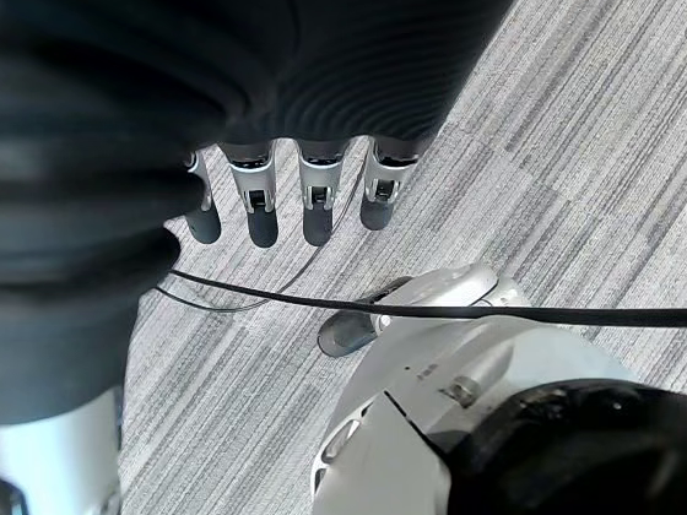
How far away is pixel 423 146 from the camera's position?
0.368 ft

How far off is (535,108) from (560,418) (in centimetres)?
69.5

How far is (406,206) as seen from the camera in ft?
2.22

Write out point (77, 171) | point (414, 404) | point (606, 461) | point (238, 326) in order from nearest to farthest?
point (77, 171)
point (606, 461)
point (414, 404)
point (238, 326)

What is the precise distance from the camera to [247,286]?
63.8cm

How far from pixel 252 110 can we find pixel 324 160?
0.05 meters

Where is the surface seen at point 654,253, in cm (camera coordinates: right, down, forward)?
(50.6, -0.6, 68.8)

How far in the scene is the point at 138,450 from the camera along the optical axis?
0.66 metres

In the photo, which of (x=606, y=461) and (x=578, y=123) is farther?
(x=578, y=123)

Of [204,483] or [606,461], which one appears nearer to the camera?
[606,461]

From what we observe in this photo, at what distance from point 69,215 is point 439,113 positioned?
0.254ft

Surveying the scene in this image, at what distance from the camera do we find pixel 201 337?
63.9 centimetres

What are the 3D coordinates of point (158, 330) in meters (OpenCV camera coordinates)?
(-0.321, 0.127, 0.643)

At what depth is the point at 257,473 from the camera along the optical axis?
2.120ft

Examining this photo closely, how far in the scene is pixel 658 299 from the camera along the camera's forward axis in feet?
2.27

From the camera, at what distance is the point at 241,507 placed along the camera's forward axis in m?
0.65

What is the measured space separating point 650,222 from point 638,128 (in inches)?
6.10

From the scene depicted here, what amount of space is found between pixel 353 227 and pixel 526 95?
353 mm

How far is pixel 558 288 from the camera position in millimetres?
685

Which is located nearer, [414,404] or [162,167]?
[162,167]

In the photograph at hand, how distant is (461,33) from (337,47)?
20 millimetres

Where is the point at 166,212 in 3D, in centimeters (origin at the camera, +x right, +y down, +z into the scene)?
(-3.0, -0.8, 6.2)

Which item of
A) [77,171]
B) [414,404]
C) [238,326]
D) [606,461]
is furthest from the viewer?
[238,326]
